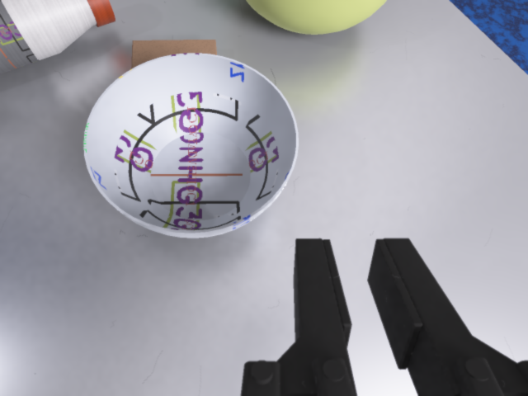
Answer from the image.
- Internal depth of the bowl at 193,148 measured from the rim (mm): 45 millimeters
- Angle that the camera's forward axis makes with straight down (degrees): 24°
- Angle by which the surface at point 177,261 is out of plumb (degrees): 90°
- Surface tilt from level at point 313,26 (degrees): 64°
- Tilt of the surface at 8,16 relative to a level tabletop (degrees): 39°
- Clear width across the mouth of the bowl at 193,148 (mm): 103 millimeters
